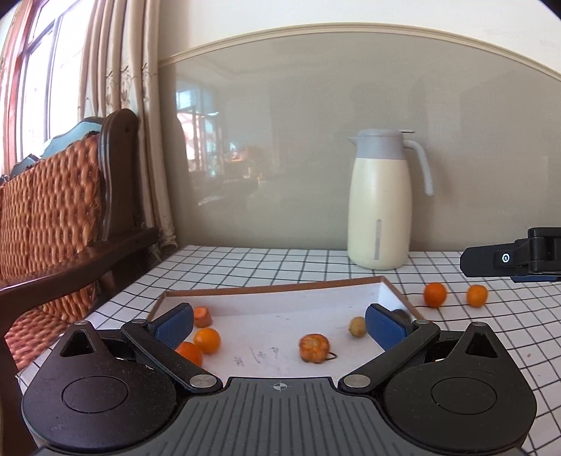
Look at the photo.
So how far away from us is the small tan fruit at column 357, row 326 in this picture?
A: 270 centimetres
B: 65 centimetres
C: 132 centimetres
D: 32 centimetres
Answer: D
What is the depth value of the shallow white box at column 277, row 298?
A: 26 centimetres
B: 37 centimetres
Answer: B
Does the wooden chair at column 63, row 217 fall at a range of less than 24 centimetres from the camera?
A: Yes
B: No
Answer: B
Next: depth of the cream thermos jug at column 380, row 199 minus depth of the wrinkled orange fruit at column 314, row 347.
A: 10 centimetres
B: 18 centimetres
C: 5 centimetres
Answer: B
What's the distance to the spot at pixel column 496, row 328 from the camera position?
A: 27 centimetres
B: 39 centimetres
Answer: A
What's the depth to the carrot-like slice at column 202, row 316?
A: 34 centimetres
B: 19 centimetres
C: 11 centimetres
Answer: A
